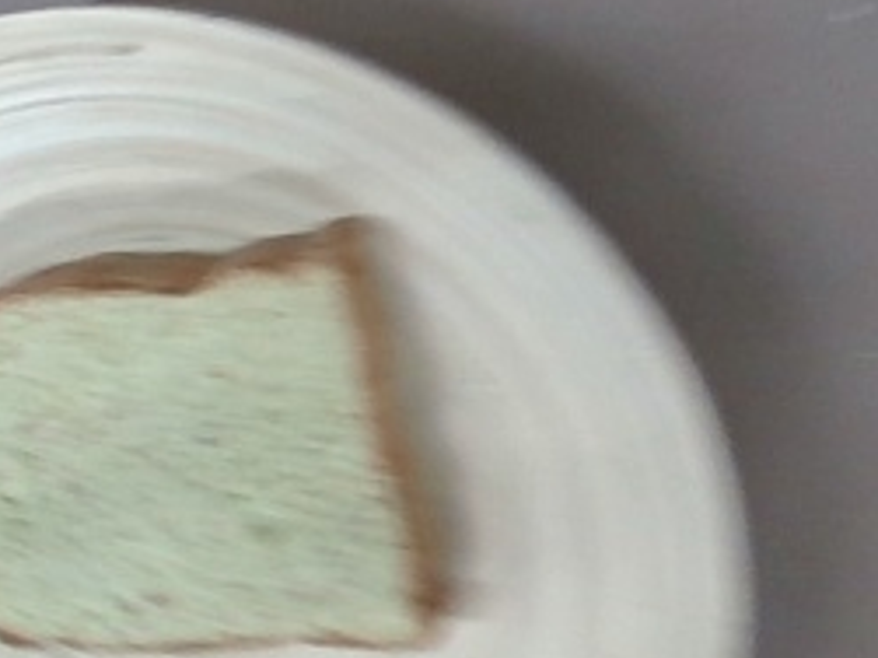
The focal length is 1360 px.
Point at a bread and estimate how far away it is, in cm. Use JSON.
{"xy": [162, 477], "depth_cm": 35.6}
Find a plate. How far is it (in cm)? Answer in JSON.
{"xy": [582, 477], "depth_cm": 33.9}
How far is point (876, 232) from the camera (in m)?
0.334
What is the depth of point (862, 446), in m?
0.349
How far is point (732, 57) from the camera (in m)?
0.328
